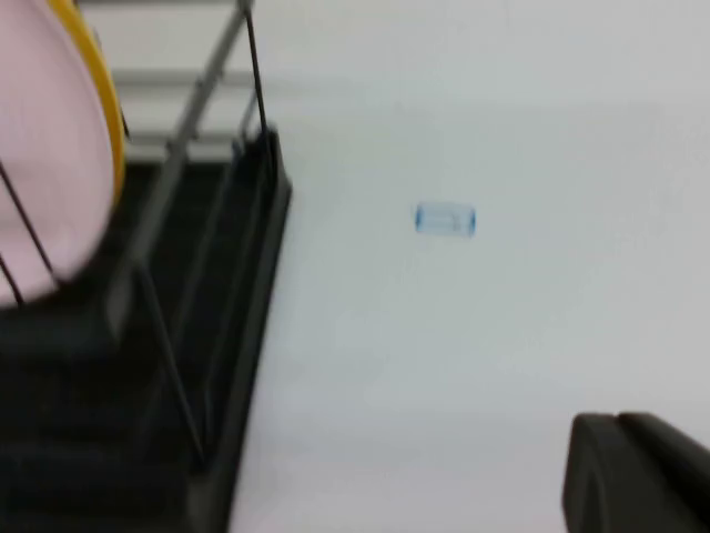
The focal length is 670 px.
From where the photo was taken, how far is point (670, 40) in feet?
1.731

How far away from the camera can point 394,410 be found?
0.310 m

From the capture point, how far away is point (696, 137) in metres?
0.458

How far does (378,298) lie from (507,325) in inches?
2.72

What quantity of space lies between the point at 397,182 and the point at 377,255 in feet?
0.239

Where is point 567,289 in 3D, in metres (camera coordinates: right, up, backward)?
(0.116, -0.004, -0.365)

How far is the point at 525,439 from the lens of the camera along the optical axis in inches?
11.71

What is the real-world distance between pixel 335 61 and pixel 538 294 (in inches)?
10.08

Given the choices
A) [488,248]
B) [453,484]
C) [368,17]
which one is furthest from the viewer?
[368,17]

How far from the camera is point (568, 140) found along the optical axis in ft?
1.514

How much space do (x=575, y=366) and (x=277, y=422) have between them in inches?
5.68

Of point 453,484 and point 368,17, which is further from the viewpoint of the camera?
point 368,17

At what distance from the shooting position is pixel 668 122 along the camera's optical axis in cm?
47.1

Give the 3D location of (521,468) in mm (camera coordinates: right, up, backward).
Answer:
(71, -79, -286)

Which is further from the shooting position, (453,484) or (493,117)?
(493,117)

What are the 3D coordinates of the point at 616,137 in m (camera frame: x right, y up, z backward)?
(0.180, 0.099, -0.464)

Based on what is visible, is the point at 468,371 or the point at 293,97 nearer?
the point at 468,371

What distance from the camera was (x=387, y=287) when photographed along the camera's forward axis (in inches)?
14.57

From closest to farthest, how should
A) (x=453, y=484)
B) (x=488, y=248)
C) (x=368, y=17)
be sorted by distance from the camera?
(x=453, y=484) → (x=488, y=248) → (x=368, y=17)

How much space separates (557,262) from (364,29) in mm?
265

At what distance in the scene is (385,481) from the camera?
0.284m

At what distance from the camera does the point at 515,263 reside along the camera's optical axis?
38.2 centimetres

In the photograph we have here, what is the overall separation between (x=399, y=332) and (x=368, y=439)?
6.5cm
